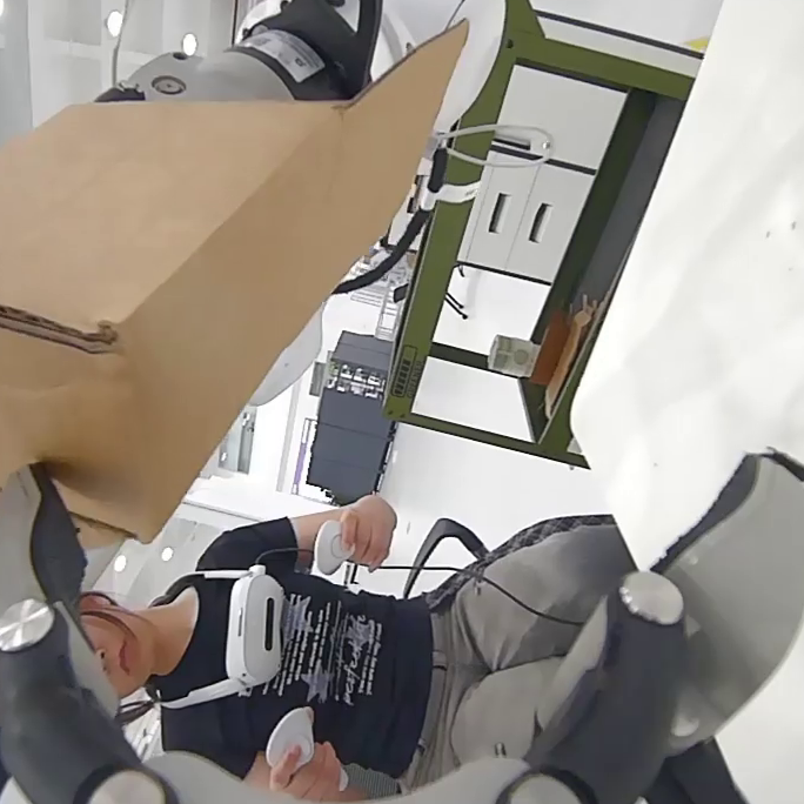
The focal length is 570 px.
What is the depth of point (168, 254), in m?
0.111
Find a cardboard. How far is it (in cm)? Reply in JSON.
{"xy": [88, 308], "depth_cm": 10.2}
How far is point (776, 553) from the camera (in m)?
0.077
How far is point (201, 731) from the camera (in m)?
0.857
